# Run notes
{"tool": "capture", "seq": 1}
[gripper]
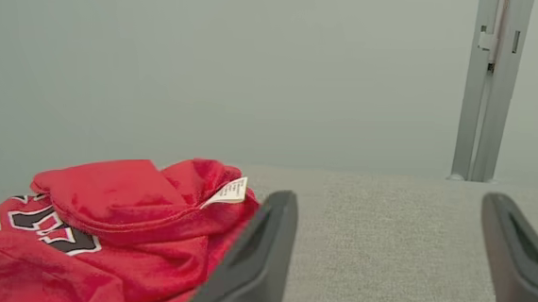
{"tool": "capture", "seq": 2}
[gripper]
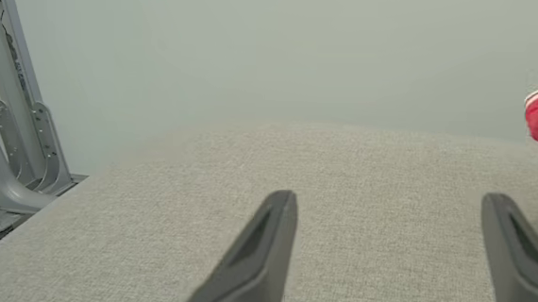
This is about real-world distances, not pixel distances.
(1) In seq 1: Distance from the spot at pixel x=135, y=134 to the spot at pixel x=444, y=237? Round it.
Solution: My estimate is 0.65 m.
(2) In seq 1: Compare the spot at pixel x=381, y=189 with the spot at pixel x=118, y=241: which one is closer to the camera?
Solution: Pretty sure it's the spot at pixel x=118, y=241.
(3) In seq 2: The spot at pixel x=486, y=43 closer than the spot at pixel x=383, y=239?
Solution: no
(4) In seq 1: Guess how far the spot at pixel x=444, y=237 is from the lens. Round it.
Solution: 0.36 m or so.
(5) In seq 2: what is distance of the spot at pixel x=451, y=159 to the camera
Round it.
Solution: 0.41 m.
